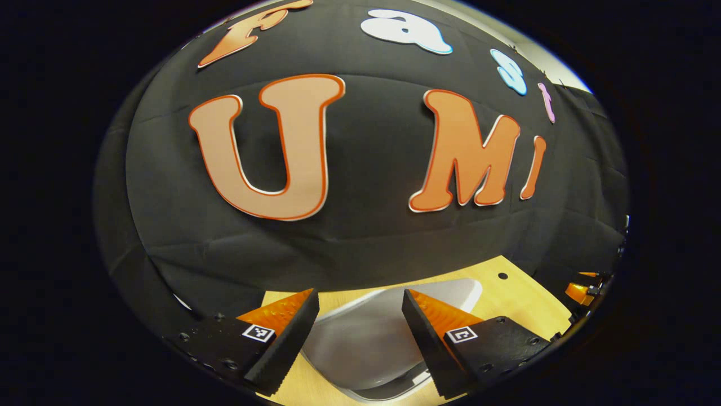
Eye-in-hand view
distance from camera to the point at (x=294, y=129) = 25.2 centimetres.
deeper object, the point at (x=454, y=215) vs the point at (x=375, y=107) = The point at (x=454, y=215).
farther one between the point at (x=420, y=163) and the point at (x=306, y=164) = The point at (x=420, y=163).
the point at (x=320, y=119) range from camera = 24.5 centimetres.
